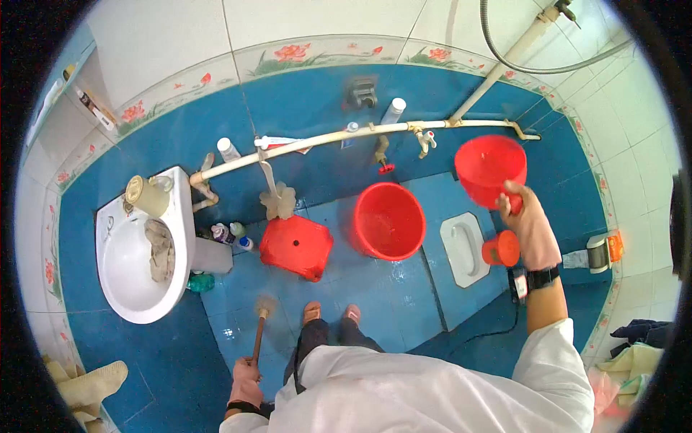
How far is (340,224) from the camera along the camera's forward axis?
134.5 centimetres

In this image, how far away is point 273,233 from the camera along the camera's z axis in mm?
986

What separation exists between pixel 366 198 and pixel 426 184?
66.0 cm

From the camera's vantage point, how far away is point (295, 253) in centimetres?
97.8

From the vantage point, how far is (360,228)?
94.3cm

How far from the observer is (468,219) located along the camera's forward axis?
4.715 ft

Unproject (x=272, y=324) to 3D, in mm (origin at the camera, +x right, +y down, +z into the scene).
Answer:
(-437, 541, 1073)

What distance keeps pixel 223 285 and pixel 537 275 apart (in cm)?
132.5

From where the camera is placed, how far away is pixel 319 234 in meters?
1.032

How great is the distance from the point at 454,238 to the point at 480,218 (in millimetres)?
259

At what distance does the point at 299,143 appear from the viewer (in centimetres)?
57.6

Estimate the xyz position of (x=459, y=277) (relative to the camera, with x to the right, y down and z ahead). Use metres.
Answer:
(0.737, 0.353, 1.345)

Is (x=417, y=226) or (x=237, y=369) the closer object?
(x=237, y=369)

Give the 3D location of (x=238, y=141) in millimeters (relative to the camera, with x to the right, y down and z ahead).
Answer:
(-287, -213, 479)

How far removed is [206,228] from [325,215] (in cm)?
67.9

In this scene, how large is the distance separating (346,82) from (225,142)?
0.308 m

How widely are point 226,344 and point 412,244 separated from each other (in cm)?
119.0

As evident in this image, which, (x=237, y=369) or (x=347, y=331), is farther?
(x=347, y=331)

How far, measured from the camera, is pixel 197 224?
0.860 m

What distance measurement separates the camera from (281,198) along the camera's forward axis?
0.804 m
